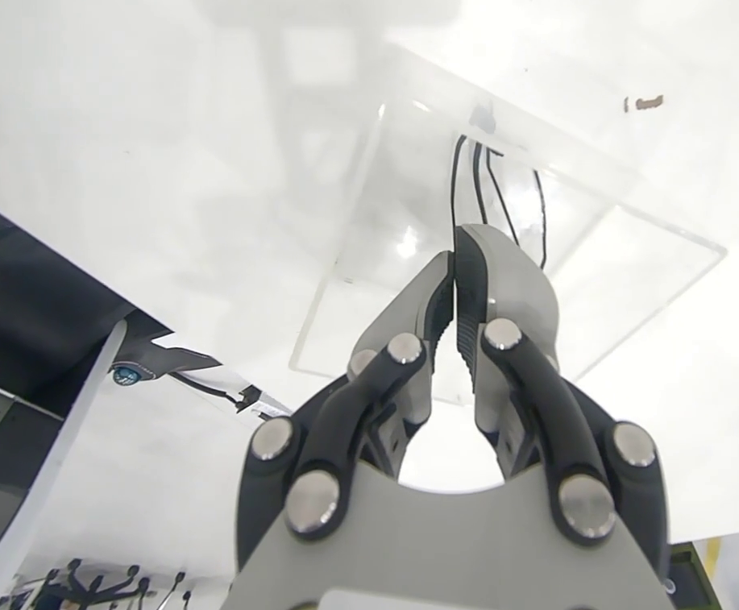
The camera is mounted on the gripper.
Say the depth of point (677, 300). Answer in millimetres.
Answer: 138
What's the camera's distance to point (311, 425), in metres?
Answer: 0.085
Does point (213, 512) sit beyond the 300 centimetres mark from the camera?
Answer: no
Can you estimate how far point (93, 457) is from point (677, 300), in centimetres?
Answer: 234.0
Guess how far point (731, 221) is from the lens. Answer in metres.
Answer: 0.107
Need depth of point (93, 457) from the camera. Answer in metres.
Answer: 2.002
